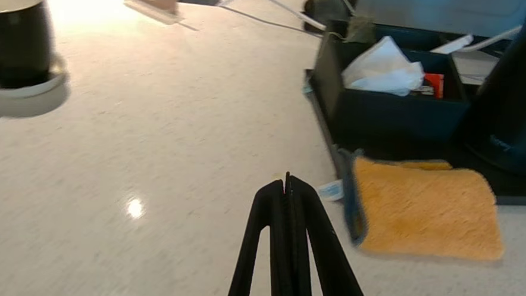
Measured across, the orange cloth comes to 15.9 cm.
The black holder appears at a camera distance of 44.4 cm.
The orange cloth appears at a camera distance of 37.7 cm.
